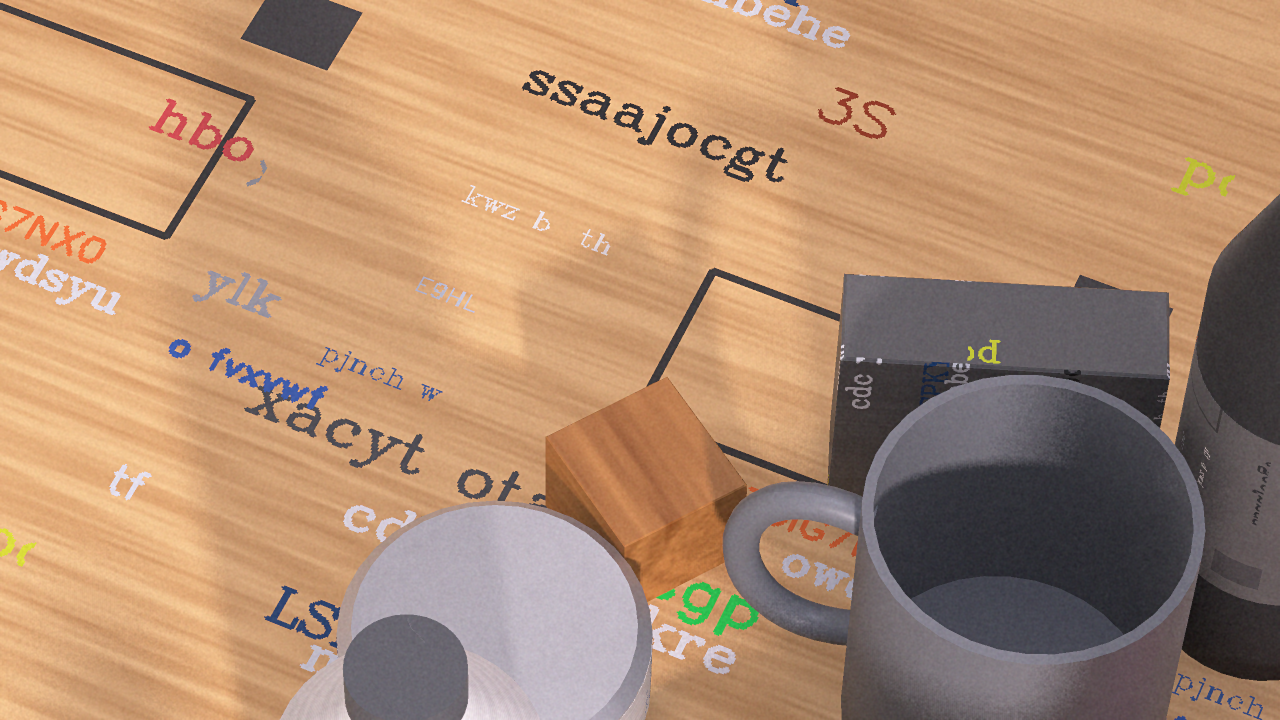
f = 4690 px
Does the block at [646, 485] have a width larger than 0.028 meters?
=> yes
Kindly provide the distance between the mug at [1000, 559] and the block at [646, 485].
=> Straight line: 0.10 meters.
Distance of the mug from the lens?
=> About 1.30 meters.
